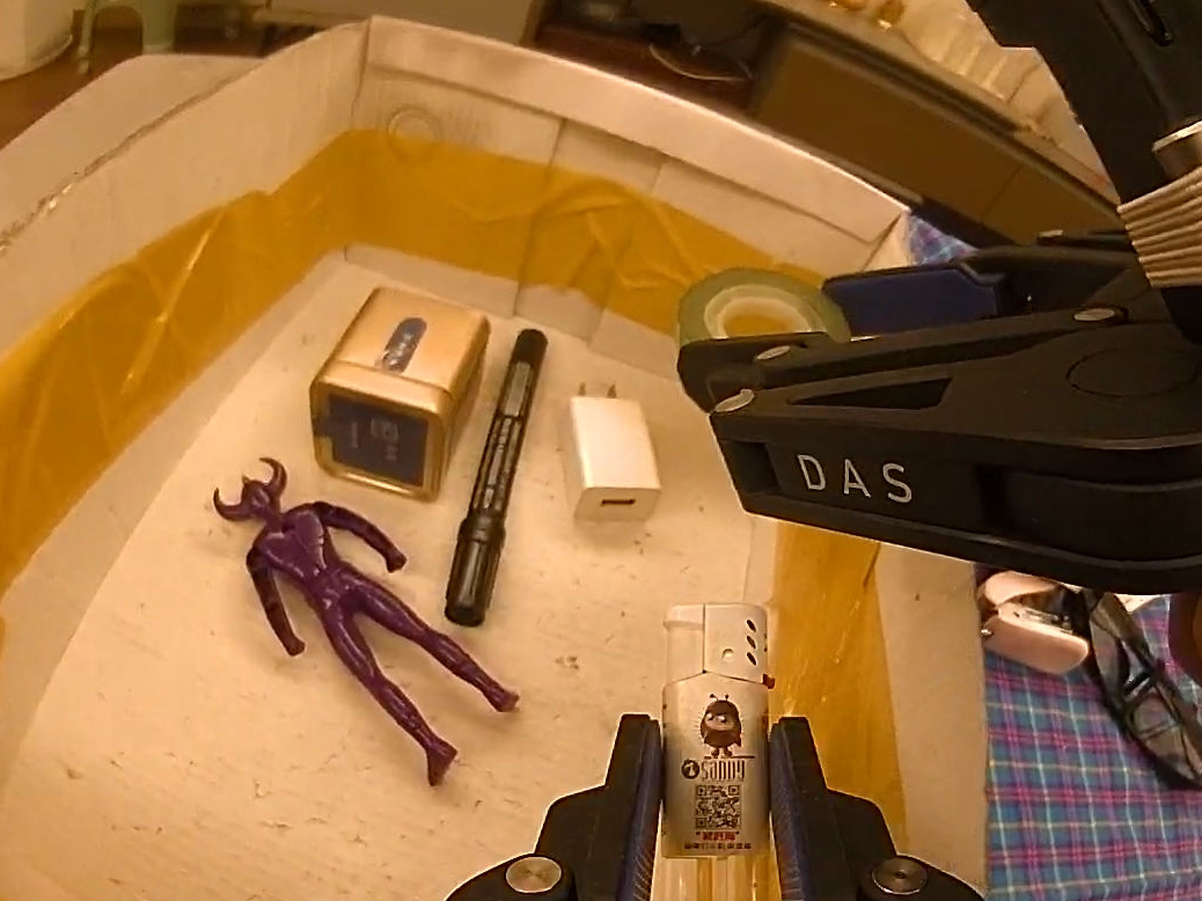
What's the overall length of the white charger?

1.9in

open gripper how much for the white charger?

1.3in

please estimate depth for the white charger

9.7in

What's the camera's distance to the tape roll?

7.4in

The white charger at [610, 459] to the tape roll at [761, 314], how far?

3.2in

